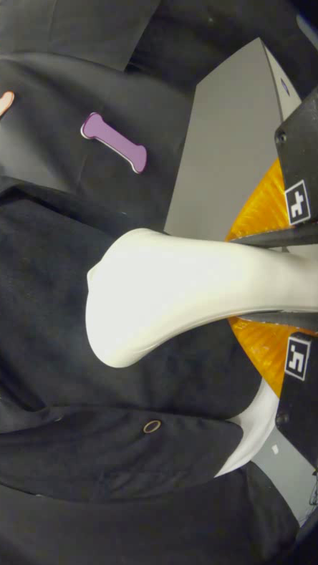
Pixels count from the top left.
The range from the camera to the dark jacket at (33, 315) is 18 centimeters.
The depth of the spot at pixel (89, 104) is 60 centimeters.
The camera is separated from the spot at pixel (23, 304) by 17 centimeters.
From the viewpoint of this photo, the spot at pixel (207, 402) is 26 centimeters away.
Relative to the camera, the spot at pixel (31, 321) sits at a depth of 18 centimeters.
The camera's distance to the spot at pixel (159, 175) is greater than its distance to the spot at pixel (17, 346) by 62 centimeters.
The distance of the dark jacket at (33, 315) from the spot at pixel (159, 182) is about 74 centimeters.
